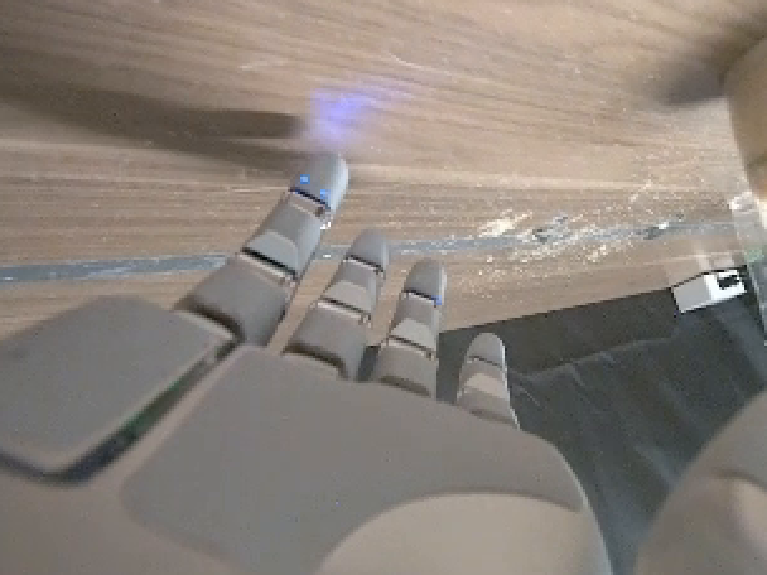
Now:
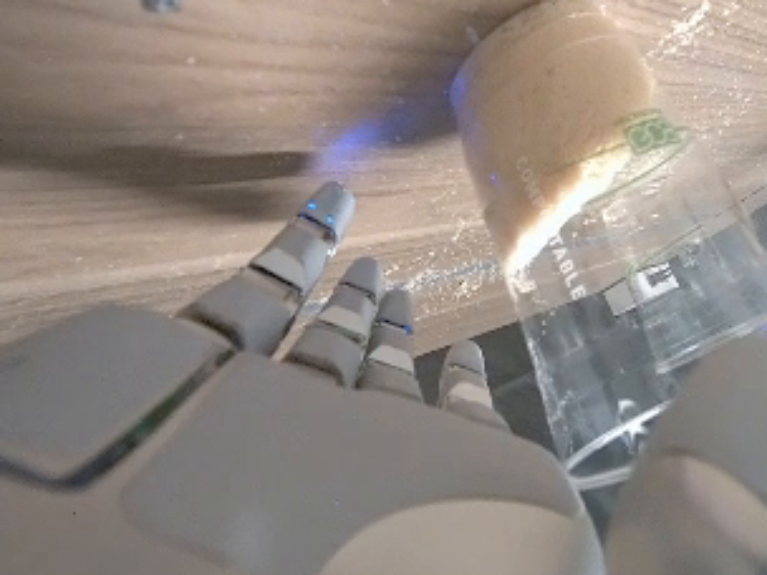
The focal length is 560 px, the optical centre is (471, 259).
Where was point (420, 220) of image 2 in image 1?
[628, 174]
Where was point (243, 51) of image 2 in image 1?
[660, 14]
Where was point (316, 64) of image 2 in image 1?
[684, 29]
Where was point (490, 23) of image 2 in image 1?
out of view
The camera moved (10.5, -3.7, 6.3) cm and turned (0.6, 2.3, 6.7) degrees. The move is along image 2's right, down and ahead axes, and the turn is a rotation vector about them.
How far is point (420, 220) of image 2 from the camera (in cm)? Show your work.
Same point in image 1: (628, 174)
Lens distortion: small
With the camera's turn undone = (628, 174) rotated by (-0.6, -2.3, -6.7) degrees = (593, 165)
Disparity in x = 593 - 420 = 173 px
Pixels from centre = 593 - 471 = 122 px
Depth = (focal length · move right - pixels from centre · move ahead) / disparity = (560 · 10.5 - 122 · 6.3) / 173 = (5880 - 768.6) / 173 = 5111.4 / 173 = 29.5 cm
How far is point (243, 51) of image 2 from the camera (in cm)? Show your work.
Same point in image 1: (660, 14)
Lens distortion: small, but non-square pixels can throw off triangulation
Estimated depth ≈ 13.7 cm
